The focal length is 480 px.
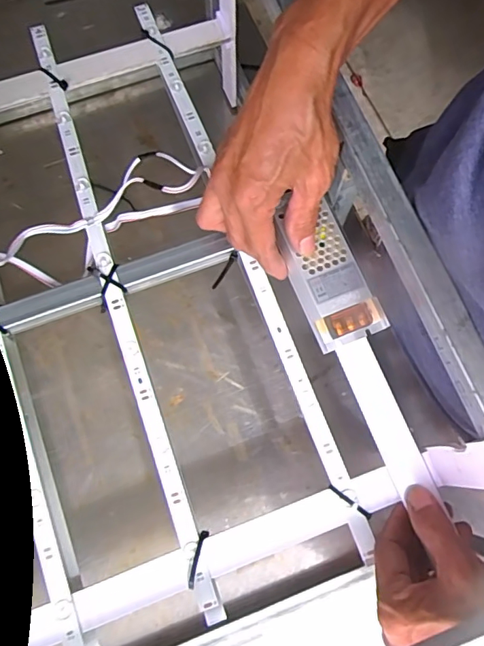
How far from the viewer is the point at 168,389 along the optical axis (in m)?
0.477

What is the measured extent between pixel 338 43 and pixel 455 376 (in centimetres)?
20.6

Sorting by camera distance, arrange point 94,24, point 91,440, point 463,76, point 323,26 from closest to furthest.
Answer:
point 323,26, point 91,440, point 94,24, point 463,76

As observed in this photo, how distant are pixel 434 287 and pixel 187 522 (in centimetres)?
23.2

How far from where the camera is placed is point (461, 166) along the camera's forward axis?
266 millimetres

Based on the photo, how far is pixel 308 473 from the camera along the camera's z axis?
1.495 ft

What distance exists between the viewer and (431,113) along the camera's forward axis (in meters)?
1.442

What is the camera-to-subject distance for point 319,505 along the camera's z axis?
0.351 metres

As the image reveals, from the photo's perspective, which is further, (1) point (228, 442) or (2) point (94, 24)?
(2) point (94, 24)

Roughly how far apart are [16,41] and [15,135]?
0.146 meters

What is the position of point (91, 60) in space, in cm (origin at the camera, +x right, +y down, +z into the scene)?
(-14.4, -25.0, 45.9)

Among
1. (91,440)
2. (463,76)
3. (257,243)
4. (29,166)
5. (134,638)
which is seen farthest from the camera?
(463,76)

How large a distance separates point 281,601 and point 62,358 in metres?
0.303

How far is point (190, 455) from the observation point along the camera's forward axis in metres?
0.458

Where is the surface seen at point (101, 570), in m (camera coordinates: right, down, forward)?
(-0.125, 0.221, 0.429)

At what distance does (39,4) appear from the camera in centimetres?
60.5

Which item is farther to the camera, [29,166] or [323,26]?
[29,166]

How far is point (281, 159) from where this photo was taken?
0.965 ft

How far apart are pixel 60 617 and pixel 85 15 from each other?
0.652 m

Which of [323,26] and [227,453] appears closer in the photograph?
[323,26]

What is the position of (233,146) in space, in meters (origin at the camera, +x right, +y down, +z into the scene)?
(-0.005, -0.113, 0.308)

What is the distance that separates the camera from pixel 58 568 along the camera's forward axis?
335 millimetres

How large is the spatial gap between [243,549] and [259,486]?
0.374 feet
